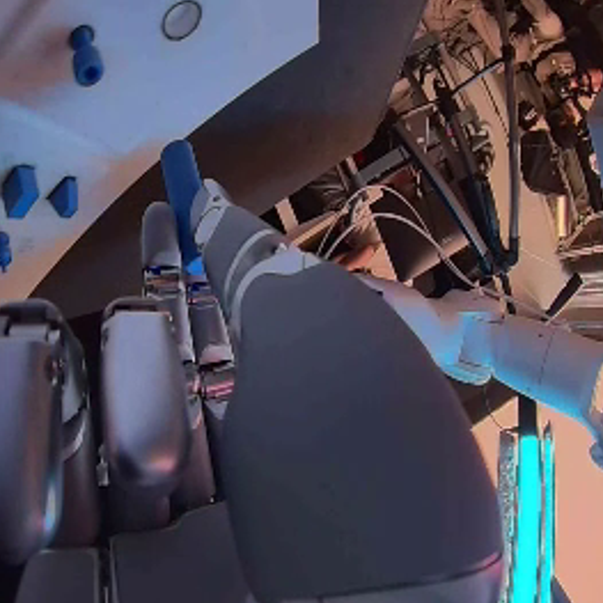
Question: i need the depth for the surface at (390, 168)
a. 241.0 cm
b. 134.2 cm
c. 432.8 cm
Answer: b

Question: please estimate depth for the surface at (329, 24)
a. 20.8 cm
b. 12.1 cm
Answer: a

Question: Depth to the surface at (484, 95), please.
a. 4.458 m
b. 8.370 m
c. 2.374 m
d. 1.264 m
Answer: c

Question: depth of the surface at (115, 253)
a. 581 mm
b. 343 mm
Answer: b

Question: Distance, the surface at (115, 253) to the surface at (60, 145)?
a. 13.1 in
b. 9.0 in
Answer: b

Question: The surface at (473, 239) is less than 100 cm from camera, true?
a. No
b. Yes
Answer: b

